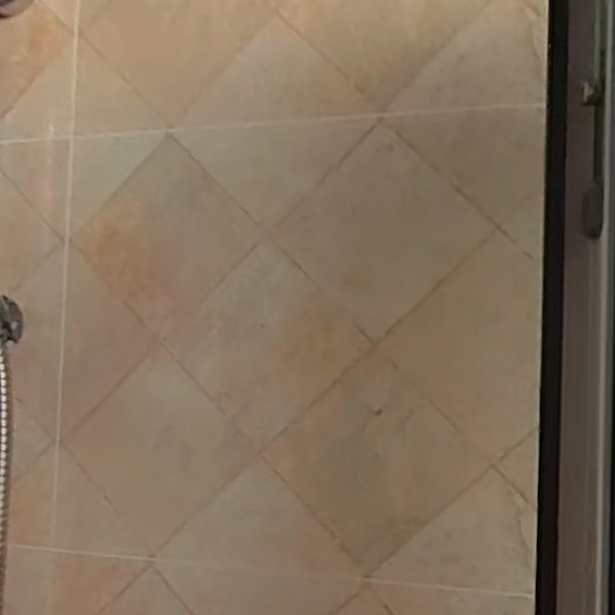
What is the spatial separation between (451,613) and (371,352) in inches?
6.66

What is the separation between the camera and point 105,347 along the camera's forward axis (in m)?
0.51

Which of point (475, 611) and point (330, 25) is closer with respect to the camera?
point (475, 611)

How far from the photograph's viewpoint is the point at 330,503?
0.46 m

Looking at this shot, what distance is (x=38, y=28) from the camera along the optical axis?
1.814 feet

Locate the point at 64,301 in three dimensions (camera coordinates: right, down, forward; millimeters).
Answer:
(-175, -4, 521)

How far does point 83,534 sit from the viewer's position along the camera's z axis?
1.612ft

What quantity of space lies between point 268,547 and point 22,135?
1.144 ft

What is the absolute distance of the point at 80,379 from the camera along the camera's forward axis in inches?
20.05

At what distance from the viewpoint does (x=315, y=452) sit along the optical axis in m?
0.47

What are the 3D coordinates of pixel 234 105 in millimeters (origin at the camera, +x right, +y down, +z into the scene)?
(-51, -135, 514)

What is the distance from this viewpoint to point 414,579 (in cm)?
44.5

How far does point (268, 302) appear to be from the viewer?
489 millimetres

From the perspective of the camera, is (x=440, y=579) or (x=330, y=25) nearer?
(x=440, y=579)

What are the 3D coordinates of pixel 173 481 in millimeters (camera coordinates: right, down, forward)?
(-91, 118, 483)

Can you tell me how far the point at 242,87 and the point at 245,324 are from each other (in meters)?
0.16

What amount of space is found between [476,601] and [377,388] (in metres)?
0.14

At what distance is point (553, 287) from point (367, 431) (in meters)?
0.19

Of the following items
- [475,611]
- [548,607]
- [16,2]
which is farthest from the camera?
[16,2]

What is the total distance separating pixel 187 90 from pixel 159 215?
88 millimetres

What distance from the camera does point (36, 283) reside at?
53.1 cm

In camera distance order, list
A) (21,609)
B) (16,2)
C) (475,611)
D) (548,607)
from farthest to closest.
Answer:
(16,2)
(21,609)
(475,611)
(548,607)
